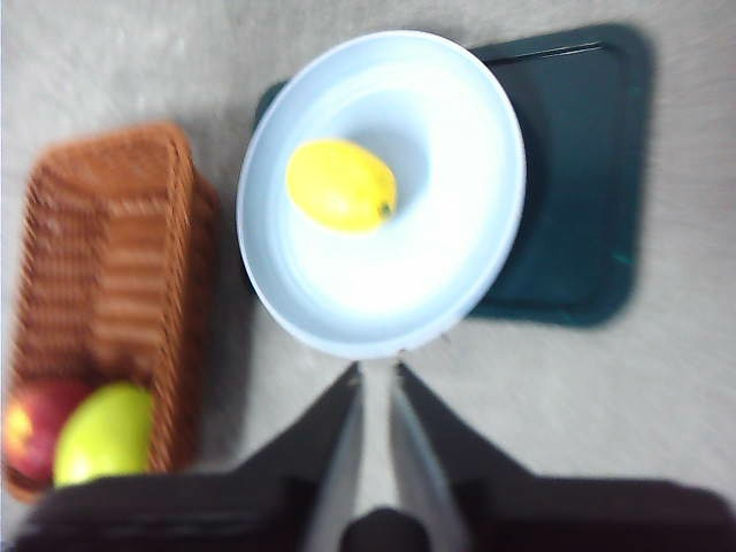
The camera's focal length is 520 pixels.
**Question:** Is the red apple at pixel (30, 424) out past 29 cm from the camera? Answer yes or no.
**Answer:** Yes

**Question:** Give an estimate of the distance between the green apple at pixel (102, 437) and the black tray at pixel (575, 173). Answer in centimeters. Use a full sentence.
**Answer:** The black tray at pixel (575, 173) lies at a distance from the green apple at pixel (102, 437) of about 33.1 cm.

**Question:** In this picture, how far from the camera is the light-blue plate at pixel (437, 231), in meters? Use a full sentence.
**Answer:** The distance between the lens and the light-blue plate at pixel (437, 231) is 0.309 m.

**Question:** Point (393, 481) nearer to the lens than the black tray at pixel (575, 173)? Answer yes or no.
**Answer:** No

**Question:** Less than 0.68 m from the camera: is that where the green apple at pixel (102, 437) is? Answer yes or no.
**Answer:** Yes

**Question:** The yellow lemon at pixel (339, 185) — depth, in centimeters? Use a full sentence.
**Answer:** In this image, the depth of the yellow lemon at pixel (339, 185) is roughly 28.4 cm.

